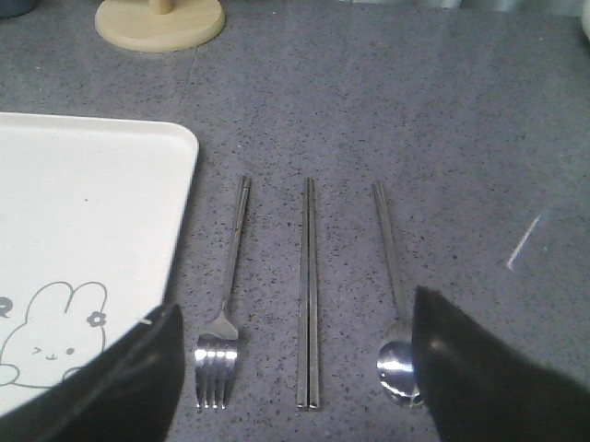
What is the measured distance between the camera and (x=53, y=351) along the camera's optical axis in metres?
0.28

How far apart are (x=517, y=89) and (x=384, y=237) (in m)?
0.27

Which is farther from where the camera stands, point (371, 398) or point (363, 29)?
point (363, 29)

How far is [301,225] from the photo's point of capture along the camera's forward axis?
352 mm

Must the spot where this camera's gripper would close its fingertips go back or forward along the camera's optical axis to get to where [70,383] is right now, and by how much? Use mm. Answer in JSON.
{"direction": "back", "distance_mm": 38}

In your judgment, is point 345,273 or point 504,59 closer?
point 345,273

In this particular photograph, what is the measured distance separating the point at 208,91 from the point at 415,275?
0.28 meters

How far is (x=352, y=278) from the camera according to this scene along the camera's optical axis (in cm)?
32.2

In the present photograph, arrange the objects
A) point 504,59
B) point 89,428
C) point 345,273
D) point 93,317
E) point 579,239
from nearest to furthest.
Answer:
point 89,428 < point 93,317 < point 345,273 < point 579,239 < point 504,59

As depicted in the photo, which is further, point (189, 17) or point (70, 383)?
point (189, 17)

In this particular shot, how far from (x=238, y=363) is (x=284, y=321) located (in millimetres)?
40

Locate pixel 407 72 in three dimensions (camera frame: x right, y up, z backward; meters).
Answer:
(0.127, 0.152, -0.503)

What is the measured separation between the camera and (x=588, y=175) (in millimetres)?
405

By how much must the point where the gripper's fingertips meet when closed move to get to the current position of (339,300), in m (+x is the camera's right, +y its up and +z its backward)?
(0.030, -0.030, -0.193)

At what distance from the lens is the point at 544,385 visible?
7.4cm

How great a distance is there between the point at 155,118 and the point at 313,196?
0.572ft

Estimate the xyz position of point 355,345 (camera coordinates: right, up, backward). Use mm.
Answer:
(40, -86, -289)

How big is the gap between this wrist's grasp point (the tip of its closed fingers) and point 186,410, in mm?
176

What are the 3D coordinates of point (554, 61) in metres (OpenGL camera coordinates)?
(0.306, 0.174, -0.534)

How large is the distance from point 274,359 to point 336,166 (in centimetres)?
18.3

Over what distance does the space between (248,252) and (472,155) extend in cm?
22.9

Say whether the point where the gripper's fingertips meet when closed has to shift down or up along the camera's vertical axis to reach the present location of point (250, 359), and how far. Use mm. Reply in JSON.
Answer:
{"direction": "down", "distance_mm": 60}

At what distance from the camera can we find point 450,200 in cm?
37.7

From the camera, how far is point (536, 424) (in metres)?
0.06

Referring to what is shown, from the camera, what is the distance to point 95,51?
0.50 metres

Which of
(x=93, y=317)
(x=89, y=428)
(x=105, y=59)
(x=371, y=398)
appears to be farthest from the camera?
(x=105, y=59)

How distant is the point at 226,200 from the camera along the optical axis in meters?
0.36
